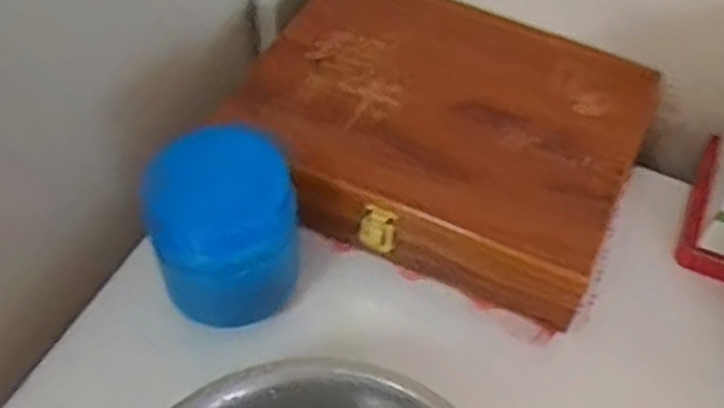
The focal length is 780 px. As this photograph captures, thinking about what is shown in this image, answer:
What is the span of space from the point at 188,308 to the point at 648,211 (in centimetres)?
34.3

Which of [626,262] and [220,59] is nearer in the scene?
[626,262]

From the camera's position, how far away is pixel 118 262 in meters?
0.545

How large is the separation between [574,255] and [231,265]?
0.693 ft

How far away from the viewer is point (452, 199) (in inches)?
19.79

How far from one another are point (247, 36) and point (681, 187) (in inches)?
14.38

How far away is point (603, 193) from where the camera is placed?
1.644ft

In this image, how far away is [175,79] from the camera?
59.6 centimetres

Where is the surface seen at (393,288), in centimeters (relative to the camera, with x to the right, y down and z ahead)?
(2.2, 5.7, 52.6)

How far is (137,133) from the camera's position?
577 millimetres

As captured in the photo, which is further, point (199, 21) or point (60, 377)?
point (199, 21)

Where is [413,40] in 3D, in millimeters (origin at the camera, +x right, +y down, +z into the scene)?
(39, -124, 594)

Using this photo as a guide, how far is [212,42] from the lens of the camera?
0.610 metres

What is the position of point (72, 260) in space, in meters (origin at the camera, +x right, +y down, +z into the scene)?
(-0.176, 0.035, 0.494)

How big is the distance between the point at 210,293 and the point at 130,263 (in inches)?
4.17

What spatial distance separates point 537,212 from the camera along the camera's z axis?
49.0cm

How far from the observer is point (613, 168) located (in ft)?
1.687

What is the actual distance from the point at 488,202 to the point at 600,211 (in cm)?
7.3

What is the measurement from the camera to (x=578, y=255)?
0.482 metres

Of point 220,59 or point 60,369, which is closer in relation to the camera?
point 60,369

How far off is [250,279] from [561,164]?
8.51 inches
